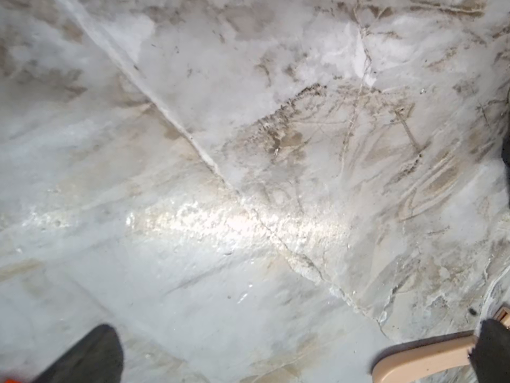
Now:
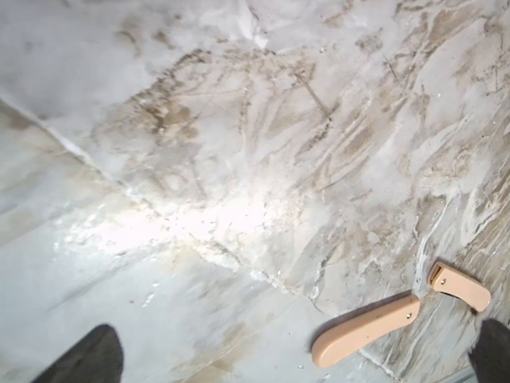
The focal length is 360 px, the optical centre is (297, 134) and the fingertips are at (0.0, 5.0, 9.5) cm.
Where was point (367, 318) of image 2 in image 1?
[428, 351]
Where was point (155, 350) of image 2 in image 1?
[240, 344]
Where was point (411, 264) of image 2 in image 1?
[477, 305]
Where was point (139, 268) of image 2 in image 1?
[239, 268]
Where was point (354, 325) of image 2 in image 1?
[415, 356]
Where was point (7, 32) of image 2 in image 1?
[177, 60]
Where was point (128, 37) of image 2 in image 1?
[263, 70]
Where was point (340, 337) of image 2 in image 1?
[401, 365]
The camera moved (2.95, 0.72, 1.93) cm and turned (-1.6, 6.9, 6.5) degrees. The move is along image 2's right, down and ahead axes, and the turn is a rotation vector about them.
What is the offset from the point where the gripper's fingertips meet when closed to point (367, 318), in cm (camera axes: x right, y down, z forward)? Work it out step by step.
Match in image 1: (428, 351)
Lens distortion: small
Without the rotation = (428, 351) rotated by (1.6, -6.9, -6.5) degrees = (401, 317)
Disparity in x = 401 - 367 = 34 px
Pixels from centre = 401 - 297 = 104 px
Depth = (focal length × move right - pixels from centre × move ahead) / disparity = (360 × 2.95 - 104 × 1.93) / 34 = (1062 - 200.72) / 34 = 861.28 / 34 = 25.3 cm
Right of the camera ≈ 4.9 cm
Down from the camera ≈ 12.0 cm
Offset = (right, down, depth) - fingertips = (4.9, 12.0, 25.3) - (0.0, 5.0, 9.5) = (4.9, 7.0, 15.8) cm
Between the fingers? no
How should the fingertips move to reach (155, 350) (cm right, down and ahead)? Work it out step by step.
Match in image 1: (240, 344)
Lens distortion: small
Without the rotation = (240, 344) rotated by (1.6, -6.9, -6.5) degrees = (220, 343)
Disparity in x = 220 - 155 = 65 px
Pixels from centre = 220 - 297 = -77 px
Depth = (focal length × move right - pixels from centre × move ahead) / disparity = (360 × 2.95 - (-77) × 1.93) / 65 = (1062 - (-148.61)) / 65 = 1210.61 / 65 = 18.6 cm
Right of the camera ≈ -7.3 cm
Down from the camera ≈ 10.3 cm
Offset = (right, down, depth) - fingertips = (-7.3, 10.3, 18.6) - (0.0, 5.0, 9.5) = (-7.3, 5.3, 9.1) cm
Between the fingers? no
